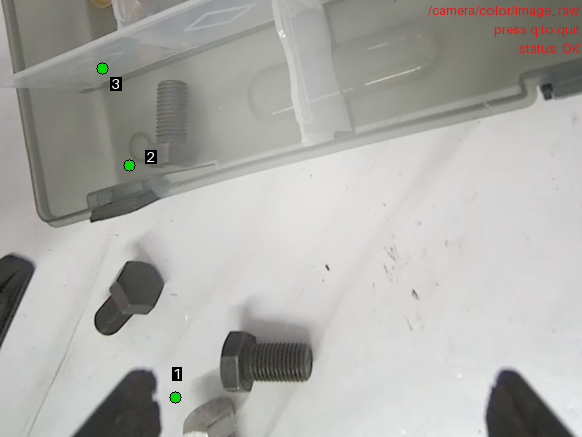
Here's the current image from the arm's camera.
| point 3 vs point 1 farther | Point 1 |
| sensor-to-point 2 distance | 29.8 centimetres |
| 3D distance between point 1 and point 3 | 16.8 centimetres |
